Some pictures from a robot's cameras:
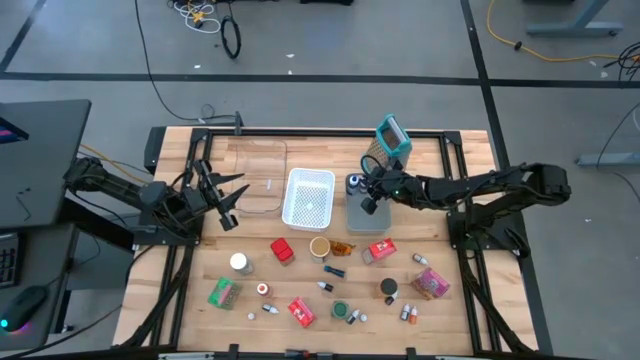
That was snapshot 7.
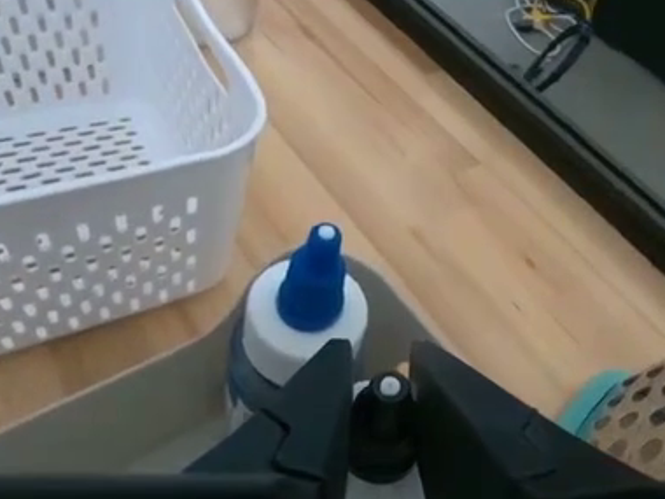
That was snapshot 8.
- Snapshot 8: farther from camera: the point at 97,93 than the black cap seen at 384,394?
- Yes
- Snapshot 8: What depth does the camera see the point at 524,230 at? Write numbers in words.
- Thirty centimetres
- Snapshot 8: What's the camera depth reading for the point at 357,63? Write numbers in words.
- Thirty-six centimetres
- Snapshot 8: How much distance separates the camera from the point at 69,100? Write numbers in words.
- Twenty-eight centimetres
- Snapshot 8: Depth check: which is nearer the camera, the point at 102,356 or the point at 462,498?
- The point at 462,498
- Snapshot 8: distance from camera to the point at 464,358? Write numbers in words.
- Twenty-four centimetres
